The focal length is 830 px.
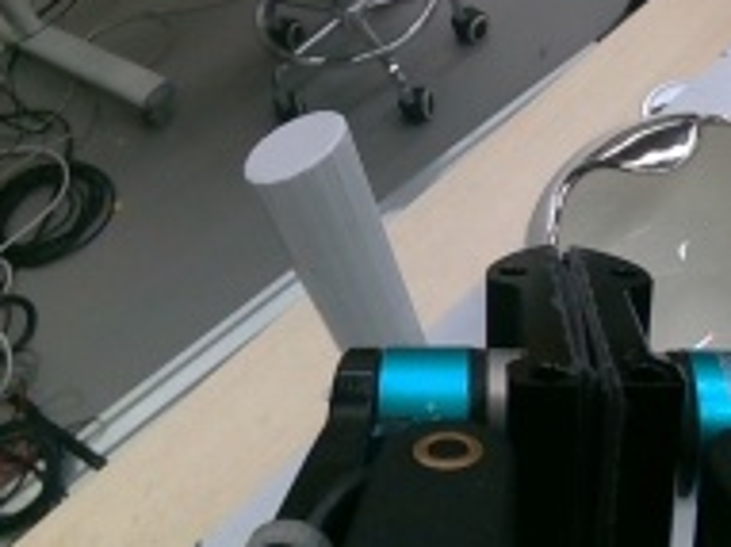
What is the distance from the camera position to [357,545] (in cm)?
6.2

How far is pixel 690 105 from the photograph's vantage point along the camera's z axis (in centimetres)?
46.6

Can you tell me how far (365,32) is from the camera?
1411mm

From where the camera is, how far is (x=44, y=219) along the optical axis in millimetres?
1502

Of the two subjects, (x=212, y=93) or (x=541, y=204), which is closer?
(x=541, y=204)

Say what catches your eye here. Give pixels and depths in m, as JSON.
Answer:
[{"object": "bowl", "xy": [713, 231], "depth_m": 0.356}, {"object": "post", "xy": [331, 231], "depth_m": 0.160}]

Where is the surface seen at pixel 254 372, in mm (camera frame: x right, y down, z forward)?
(-58, 54, 461)

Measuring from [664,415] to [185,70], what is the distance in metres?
1.671

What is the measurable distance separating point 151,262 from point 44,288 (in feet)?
0.585

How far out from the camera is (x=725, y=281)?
1.179ft

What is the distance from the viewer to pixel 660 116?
0.314m

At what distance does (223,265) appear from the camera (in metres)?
1.364

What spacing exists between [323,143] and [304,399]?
30.6cm

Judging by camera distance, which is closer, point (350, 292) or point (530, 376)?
point (530, 376)

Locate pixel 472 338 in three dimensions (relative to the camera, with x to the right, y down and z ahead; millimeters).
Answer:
(55, 33, 419)

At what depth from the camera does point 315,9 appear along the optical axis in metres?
1.606

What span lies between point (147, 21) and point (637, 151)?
1639 mm

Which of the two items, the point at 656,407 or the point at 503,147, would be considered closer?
the point at 656,407
